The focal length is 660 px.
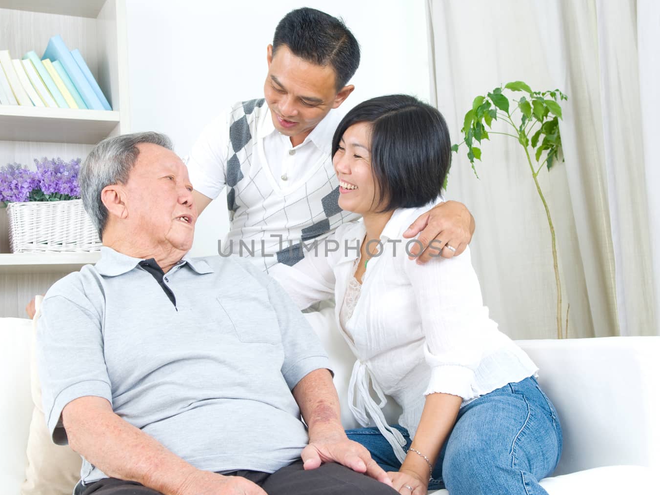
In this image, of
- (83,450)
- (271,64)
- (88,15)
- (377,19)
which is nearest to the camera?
(83,450)

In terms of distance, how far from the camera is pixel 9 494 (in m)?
1.32

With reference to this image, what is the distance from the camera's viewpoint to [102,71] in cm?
260

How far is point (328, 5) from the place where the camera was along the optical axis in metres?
3.16

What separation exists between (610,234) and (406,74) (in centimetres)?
147

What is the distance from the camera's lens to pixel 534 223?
261 cm

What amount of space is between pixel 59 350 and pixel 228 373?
28 cm

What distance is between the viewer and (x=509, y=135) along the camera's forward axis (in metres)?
2.70

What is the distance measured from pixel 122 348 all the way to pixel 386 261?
1.94 ft

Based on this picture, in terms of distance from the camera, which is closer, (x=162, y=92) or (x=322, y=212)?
(x=322, y=212)

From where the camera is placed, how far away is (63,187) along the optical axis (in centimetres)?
230

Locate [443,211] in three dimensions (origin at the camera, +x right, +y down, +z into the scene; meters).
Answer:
(0.24, -0.08, 1.42)

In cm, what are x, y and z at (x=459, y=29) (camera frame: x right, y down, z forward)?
(58, -98, 297)

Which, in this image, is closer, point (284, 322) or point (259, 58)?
point (284, 322)

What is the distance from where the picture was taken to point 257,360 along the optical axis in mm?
1224

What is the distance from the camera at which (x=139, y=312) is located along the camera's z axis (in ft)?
3.89

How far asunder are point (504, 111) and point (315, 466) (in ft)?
6.32

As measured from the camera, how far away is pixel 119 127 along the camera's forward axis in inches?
94.6

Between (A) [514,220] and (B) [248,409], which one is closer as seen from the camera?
(B) [248,409]

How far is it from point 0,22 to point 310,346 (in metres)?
2.04

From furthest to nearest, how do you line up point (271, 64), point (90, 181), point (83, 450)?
point (271, 64), point (90, 181), point (83, 450)

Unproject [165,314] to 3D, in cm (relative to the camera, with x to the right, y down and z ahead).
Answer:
(-30, 12, 120)

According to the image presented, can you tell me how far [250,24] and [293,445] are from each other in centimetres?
230
